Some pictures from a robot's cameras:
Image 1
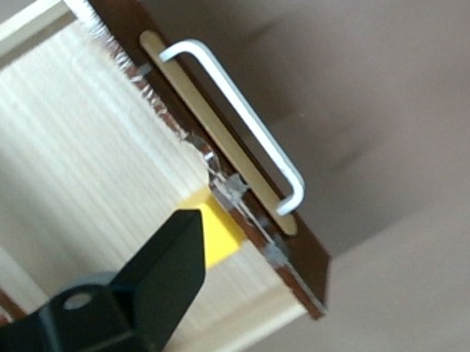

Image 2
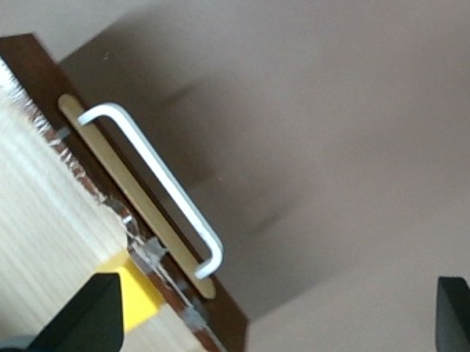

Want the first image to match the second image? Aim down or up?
up
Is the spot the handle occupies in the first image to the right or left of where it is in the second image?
right
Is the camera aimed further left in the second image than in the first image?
no
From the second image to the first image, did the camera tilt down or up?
down
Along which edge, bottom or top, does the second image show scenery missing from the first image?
top
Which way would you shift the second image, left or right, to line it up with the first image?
right
